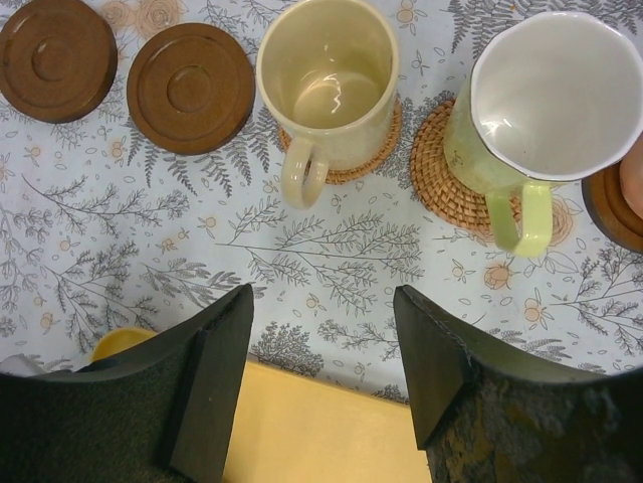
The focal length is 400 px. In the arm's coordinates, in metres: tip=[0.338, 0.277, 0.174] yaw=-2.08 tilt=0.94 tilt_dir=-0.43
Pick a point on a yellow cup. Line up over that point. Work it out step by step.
Yellow cup: pixel (117, 341)
Where the gripper would land: (350, 283)
Gap right in the image ~ -0.191 m
Gap up in the image ~ -0.047 m
Image right, in the arm's axes = (cos(yaw), sin(yaw)) = (cos(-2.08), sin(-2.08)) = (-0.487, -0.873)
Image up, in the arm's axes = (-sin(yaw), cos(yaw)) = (0.873, -0.487)
Move = gap right * image right + gap up * image up = -0.191 * (-0.487, -0.873) + (-0.047) * (0.873, -0.487) = (0.052, 0.190) m
Goal = tip + move = (0.338, 0.277) + (0.052, 0.190) = (0.390, 0.467) m
Distance to move = sqrt(0.052**2 + 0.190**2) = 0.197 m
Lined up already (within 0.02 m)? 0.197 >= 0.02, so no
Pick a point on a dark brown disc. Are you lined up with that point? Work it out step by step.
Dark brown disc: pixel (191, 83)
Where the gripper would land: (350, 283)
Gap right in the image ~ -0.130 m
Gap up in the image ~ 0.168 m
Image right, in the arm's axes = (cos(yaw), sin(yaw)) = (cos(-2.08), sin(-2.08)) = (-0.487, -0.873)
Image up, in the arm's axes = (-sin(yaw), cos(yaw)) = (0.873, -0.487)
Move = gap right * image right + gap up * image up = -0.130 * (-0.487, -0.873) + 0.168 * (0.873, -0.487) = (0.210, 0.032) m
Goal = tip + move = (0.338, 0.277) + (0.210, 0.032) = (0.548, 0.309) m
Distance to move = sqrt(0.210**2 + 0.032**2) = 0.212 m
Lined up (within 0.02 m)? 0.212 >= 0.02, so no
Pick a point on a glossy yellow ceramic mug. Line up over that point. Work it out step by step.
Glossy yellow ceramic mug: pixel (548, 113)
Where the gripper would land: (350, 283)
Gap right in the image ~ 0.135 m
Gap up in the image ~ 0.112 m
Image right, in the arm's axes = (cos(yaw), sin(yaw)) = (cos(-2.08), sin(-2.08)) = (-0.487, -0.873)
Image up, in the arm's axes = (-sin(yaw), cos(yaw)) = (0.873, -0.487)
Move = gap right * image right + gap up * image up = 0.135 * (-0.487, -0.873) + 0.112 * (0.873, -0.487) = (0.032, -0.172) m
Goal = tip + move = (0.338, 0.277) + (0.032, -0.172) = (0.370, 0.105) m
Distance to move = sqrt(0.032**2 + (-0.172)**2) = 0.175 m
Lined up already (within 0.02 m)? 0.175 >= 0.02, so no
